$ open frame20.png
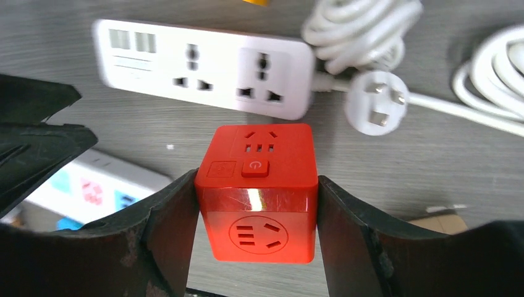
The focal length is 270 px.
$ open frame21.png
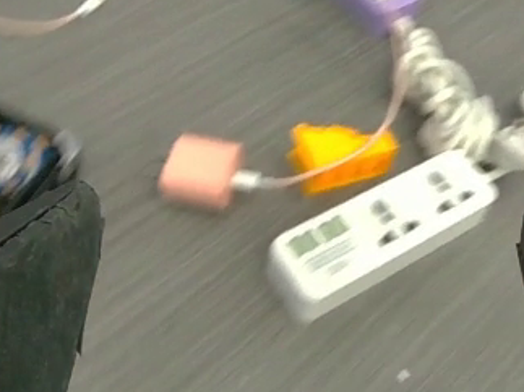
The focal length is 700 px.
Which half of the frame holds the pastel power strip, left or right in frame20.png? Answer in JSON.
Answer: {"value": "left"}
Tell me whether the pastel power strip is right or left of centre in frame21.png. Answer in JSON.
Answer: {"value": "right"}
